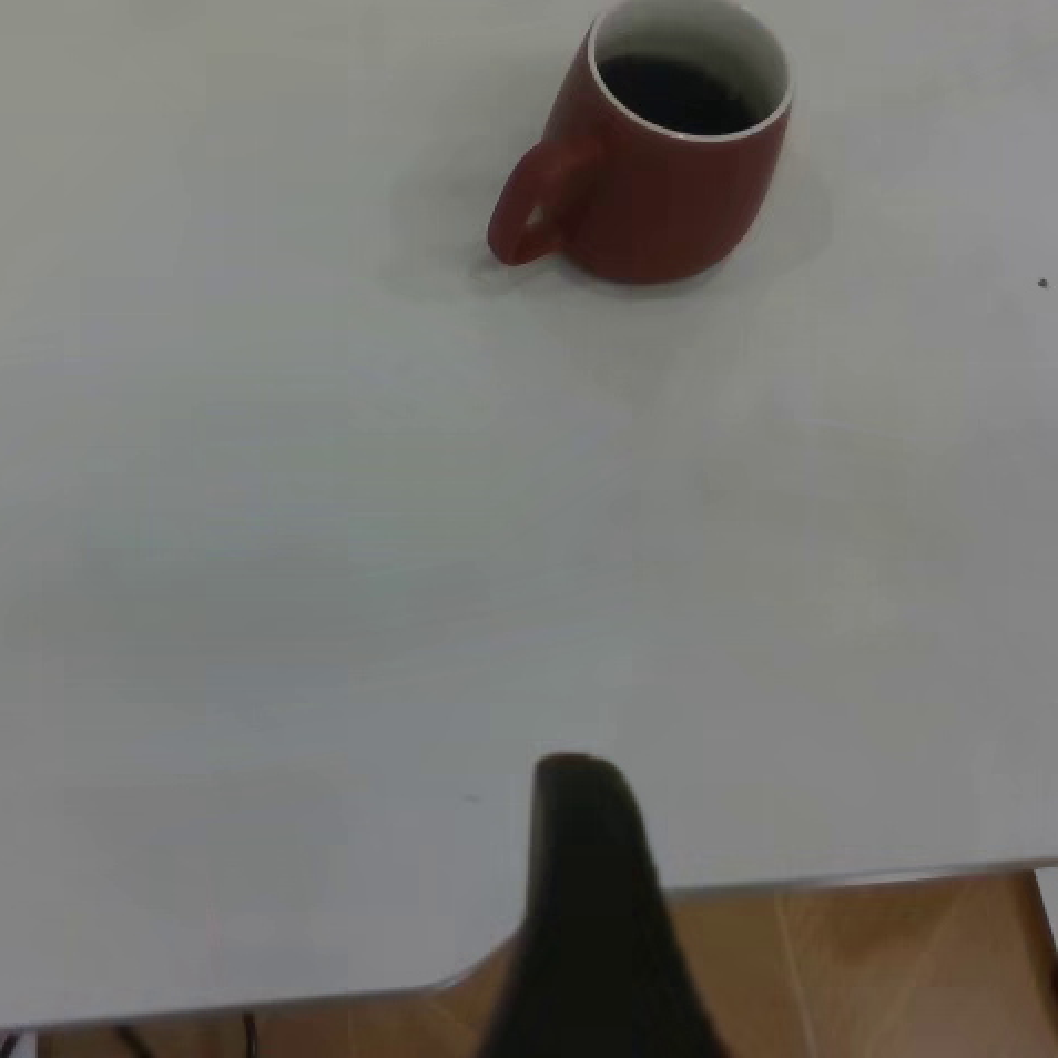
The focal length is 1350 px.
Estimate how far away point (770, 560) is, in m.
0.534
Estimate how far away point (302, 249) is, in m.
0.588
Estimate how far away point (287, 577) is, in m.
0.521
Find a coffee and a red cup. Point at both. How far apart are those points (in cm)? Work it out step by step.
Coffee: at (675, 94), depth ≈ 56.9 cm
Red cup: at (646, 202), depth ≈ 53.1 cm
Difference in the image plane ≈ 5.8 cm
Depth difference = 56.9 − 53.1 = 3.8 cm
Straight-line distance = √(difference in the image plane² + depth difference²) = √(5.8² + 3.8²) = 6.9 cm
